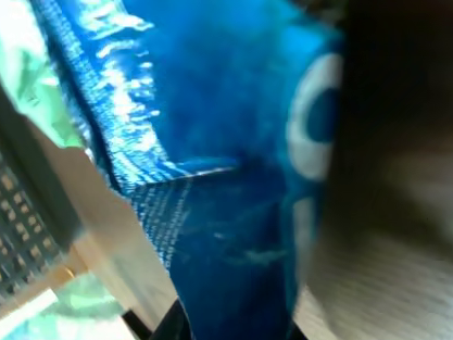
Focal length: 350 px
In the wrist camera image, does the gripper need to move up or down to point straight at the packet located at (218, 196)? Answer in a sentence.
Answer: Go up.
